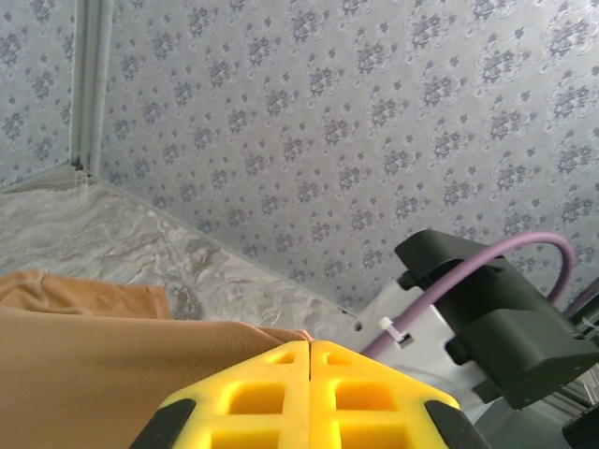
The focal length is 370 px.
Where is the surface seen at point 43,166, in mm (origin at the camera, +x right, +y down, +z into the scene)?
(-518, -117, 722)

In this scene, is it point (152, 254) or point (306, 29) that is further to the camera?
point (152, 254)

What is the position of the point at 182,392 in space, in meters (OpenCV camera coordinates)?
(-0.022, 0.031, 0.067)

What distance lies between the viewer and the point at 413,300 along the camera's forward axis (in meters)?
0.206

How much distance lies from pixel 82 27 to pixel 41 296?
0.472 m

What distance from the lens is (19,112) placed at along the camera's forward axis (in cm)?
62.0

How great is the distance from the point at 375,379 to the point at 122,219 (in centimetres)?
71.2

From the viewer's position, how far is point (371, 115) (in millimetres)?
606

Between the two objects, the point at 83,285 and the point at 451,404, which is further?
the point at 83,285

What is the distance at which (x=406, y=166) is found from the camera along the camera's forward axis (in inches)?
24.73

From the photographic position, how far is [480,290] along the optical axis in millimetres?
234

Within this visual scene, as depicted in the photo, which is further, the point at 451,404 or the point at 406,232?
the point at 406,232

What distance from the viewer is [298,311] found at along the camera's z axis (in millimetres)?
675

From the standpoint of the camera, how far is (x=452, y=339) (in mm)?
187

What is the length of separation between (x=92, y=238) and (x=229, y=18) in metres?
0.436

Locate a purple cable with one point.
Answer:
[449,282]

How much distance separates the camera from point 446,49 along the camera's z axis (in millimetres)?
533

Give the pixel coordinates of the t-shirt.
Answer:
(85, 366)

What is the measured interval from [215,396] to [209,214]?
75.2cm
